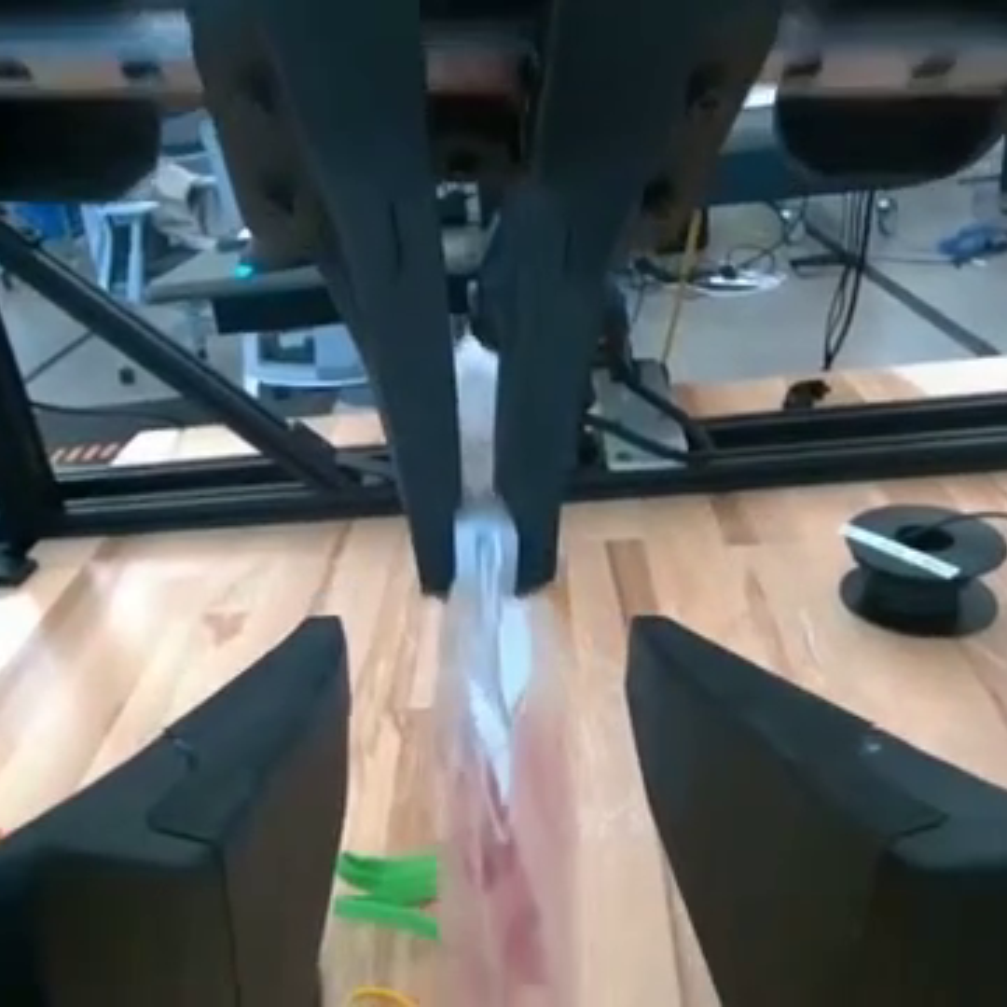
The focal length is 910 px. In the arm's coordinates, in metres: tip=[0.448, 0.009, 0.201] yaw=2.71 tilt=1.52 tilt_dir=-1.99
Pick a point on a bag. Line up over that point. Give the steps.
Bag: pixel (490, 703)
Going straight down, the gripper lands at: (508, 724)
Gap right in the picture: about -0.002 m
Gap up in the picture: about 0.002 m
Picture right, in the arm's axes = (cos(yaw), sin(yaw)) = (cos(2.71), sin(2.71)) = (-0.908, 0.418)
Picture up, in the arm's axes = (-sin(yaw), cos(yaw)) = (-0.418, -0.908)
Move = gap right * picture right + gap up * picture up = -0.002 * (-0.908, 0.418) + 0.002 * (-0.418, -0.908) = (0.001, -0.003) m
Target = tip + move = (0.448, 0.009) + (0.001, -0.003) = (0.449, 0.006) m
Distance to move = sqrt(0.001^2 + (-0.003)^2) = 0.003 m
Lined up already (within 0.02 m)? 0.003 < 0.02, so yes
